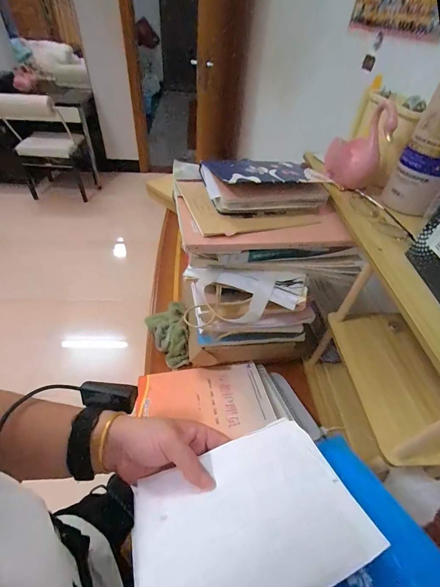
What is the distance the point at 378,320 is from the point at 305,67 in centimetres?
89.8

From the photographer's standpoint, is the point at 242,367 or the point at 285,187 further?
the point at 242,367

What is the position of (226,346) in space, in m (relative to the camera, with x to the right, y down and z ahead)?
(0.011, 0.104, 0.537)

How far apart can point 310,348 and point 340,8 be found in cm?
100.2

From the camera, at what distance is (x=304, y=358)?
23.07 inches

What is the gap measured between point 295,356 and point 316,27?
0.985m

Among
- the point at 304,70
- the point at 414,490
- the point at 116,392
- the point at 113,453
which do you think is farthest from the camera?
the point at 304,70

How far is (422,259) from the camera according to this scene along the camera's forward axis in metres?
0.369

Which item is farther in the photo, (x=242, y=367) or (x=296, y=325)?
(x=242, y=367)

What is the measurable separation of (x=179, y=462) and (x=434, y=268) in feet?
1.235

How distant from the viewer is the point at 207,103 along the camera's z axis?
0.808 meters

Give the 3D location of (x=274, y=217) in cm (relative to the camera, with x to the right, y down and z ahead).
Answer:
(8.9, -12.3, 46.6)

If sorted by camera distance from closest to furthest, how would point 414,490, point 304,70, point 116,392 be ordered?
point 116,392, point 414,490, point 304,70

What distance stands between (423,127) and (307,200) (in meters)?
0.186

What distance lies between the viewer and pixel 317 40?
903mm

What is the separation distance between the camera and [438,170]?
0.436 metres

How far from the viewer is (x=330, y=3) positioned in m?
0.832

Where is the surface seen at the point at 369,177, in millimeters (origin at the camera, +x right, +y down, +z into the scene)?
(273, -210, 528)

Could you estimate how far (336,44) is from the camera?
36.78 inches

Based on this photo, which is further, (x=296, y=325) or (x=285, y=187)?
(x=296, y=325)

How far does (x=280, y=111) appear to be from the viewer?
3.497 feet

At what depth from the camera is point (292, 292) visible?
44.5 cm
